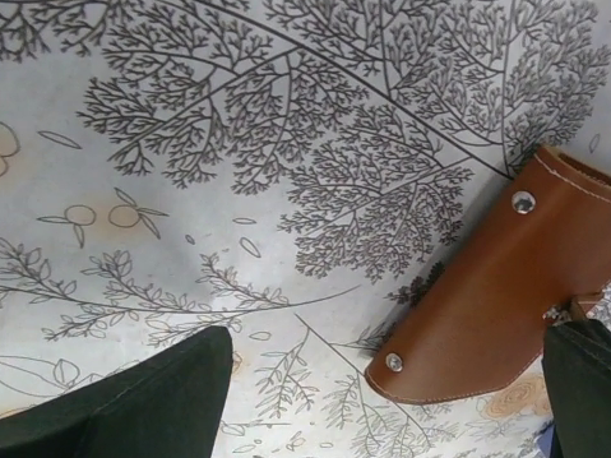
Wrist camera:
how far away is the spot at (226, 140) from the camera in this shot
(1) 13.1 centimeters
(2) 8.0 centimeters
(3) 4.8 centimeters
(1)
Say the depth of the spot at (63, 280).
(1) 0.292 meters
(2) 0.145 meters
(2)
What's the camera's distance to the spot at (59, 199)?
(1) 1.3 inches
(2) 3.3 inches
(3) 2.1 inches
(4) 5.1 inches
(4)
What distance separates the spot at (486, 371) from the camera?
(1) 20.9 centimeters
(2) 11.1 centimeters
(1)
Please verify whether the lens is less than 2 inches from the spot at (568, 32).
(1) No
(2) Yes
(1)
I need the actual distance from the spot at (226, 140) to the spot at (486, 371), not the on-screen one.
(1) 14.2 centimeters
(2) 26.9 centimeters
(1)
